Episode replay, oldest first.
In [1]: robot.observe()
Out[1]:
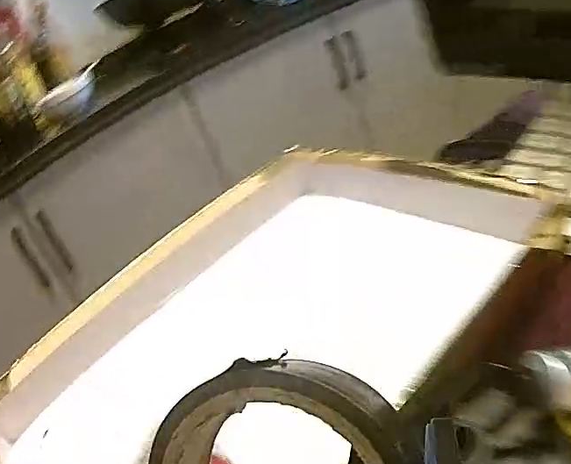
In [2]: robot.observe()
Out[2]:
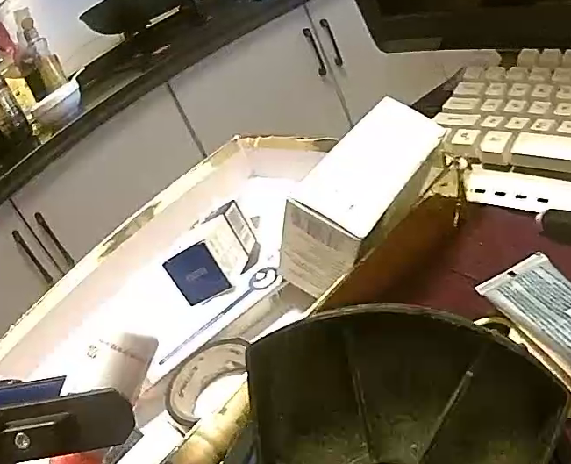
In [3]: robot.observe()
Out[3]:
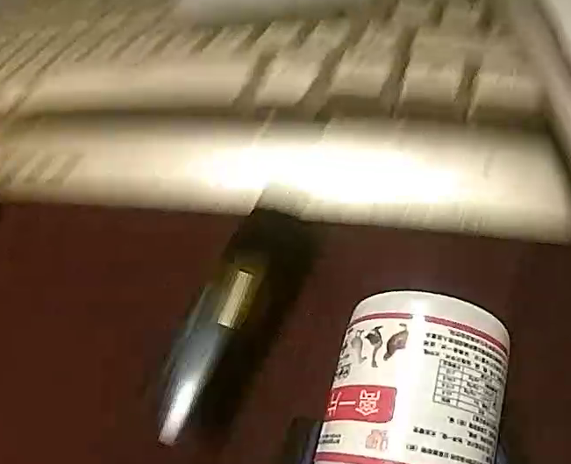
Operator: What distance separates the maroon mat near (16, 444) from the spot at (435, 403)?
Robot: ~12.3 centimeters
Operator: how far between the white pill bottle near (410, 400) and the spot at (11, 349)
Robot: ~13.4 centimeters
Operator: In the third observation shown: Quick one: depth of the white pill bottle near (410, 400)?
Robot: ~9.1 centimeters
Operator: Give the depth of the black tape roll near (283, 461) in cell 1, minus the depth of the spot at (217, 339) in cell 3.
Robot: 9.7 centimeters
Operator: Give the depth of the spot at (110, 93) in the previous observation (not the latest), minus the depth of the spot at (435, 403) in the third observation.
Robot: 93.7 centimeters
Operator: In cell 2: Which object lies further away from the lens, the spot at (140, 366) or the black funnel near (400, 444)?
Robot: The spot at (140, 366)
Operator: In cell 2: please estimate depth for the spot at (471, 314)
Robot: ~25.5 centimeters
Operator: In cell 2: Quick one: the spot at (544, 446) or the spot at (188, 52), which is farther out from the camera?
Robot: The spot at (188, 52)
